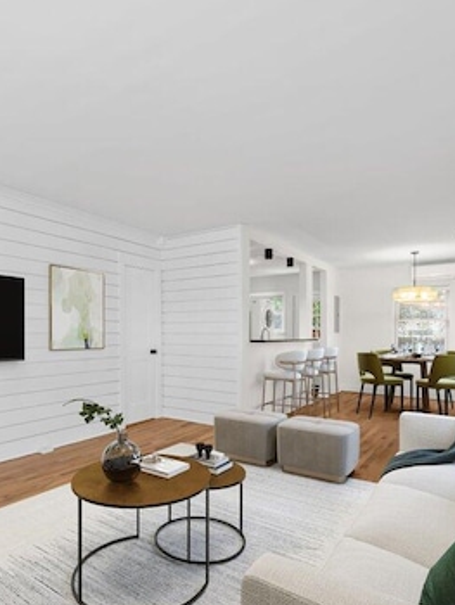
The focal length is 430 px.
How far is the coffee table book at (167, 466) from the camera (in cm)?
237.9
